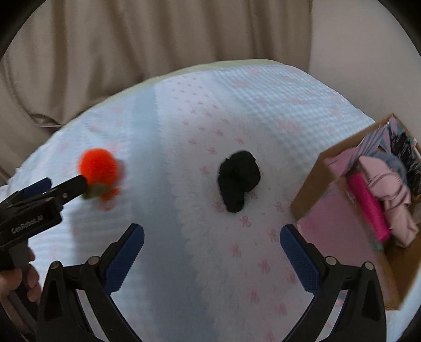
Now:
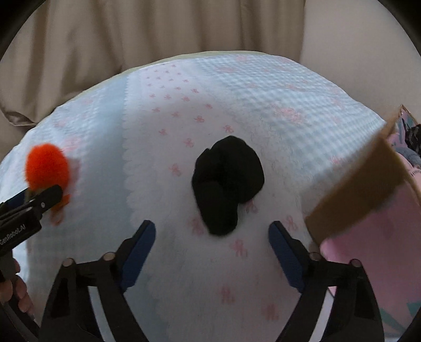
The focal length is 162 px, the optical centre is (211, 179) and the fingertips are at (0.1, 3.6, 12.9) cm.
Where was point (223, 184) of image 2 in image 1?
[235, 180]
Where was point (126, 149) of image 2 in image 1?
[164, 154]
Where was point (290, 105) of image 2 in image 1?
[291, 118]
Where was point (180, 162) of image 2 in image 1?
[207, 165]
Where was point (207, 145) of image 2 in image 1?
[225, 154]
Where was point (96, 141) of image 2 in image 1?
[137, 146]
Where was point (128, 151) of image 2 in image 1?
[166, 155]
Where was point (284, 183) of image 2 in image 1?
[277, 180]
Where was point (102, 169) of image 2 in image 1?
[147, 169]
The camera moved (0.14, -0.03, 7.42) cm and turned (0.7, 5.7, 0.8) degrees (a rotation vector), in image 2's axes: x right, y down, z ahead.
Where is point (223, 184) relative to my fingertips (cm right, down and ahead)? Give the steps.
Match in image 1: (235, 180)
Lens distortion: small
With the camera's turn undone = (235, 180) rotated by (-0.7, -5.7, -0.8) degrees = (219, 182)
Parallax in x = 219 - 223 = -4 px, too small to triangulate
Depth: about 11.4 cm
Right of the camera = (x - centre x) * depth / focal length = (223 - 211) * 11.4 / 162 = 0.8 cm
Down from the camera = (y - centre y) * depth / focal length = (184 - 179) * 11.4 / 162 = 0.4 cm
From the fingertips = (right, down, depth) - fingertips = (0.8, 0.4, 11.4) - (0.1, 3.6, 12.9) = (0.7, -3.2, -1.5) cm
Between the fingers? no
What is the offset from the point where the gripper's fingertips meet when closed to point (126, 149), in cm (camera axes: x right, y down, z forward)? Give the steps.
Match in image 1: (164, 154)
Lens distortion: too large to triangulate
Depth: about 17.3 cm
Right of the camera: about -10.2 cm
Down from the camera: about -3.6 cm
From the fingertips = (right, down, depth) - fingertips = (-10.2, -3.6, 17.3) - (0.1, 3.6, 12.9) = (-10.3, -7.2, 4.4) cm
Between the fingers? no
